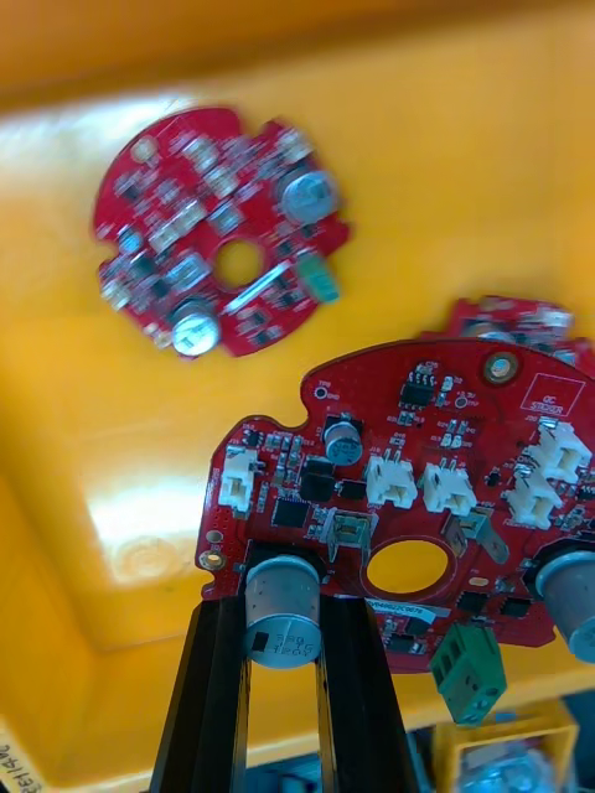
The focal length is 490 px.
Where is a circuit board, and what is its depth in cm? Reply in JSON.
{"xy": [167, 207], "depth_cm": 16.9}
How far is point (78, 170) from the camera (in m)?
0.172
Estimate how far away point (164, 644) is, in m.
0.270
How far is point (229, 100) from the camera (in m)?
0.167
